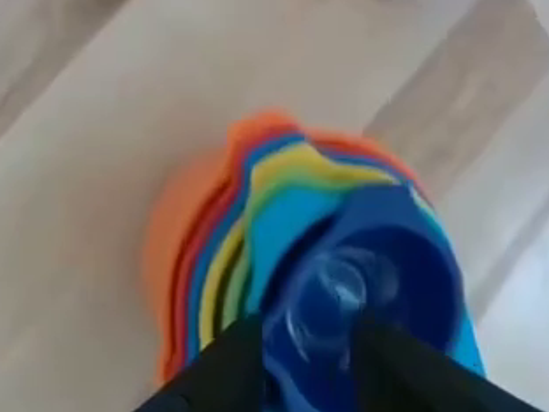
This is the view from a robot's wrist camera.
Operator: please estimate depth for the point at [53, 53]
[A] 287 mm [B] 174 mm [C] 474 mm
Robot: B
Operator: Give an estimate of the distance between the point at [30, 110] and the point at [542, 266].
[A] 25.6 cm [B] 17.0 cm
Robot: A
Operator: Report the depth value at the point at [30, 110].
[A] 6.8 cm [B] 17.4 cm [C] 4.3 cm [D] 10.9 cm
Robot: B
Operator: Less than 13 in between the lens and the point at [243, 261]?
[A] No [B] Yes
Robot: B
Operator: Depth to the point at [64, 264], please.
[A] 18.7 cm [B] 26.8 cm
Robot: A
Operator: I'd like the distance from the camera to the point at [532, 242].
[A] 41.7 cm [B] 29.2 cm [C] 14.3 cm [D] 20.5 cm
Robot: B
